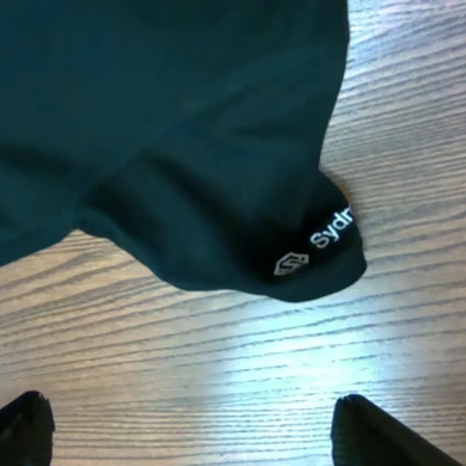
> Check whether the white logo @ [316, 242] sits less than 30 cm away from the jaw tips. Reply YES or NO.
YES
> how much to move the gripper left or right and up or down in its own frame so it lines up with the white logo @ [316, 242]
6.4 cm right; 2.3 cm down
